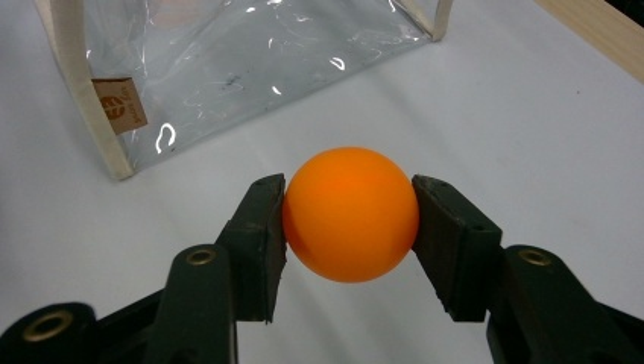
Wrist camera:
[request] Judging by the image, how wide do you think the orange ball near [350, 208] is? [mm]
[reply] about 35 millimeters
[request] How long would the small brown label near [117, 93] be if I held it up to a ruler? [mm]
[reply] about 30 millimeters
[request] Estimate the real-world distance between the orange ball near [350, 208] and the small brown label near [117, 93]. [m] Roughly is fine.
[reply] about 0.15 meters
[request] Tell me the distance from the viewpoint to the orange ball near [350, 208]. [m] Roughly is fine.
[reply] about 0.07 meters
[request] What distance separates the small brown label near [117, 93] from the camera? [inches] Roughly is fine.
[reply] about 7 inches
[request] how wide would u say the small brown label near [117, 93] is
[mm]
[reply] about 17 millimeters
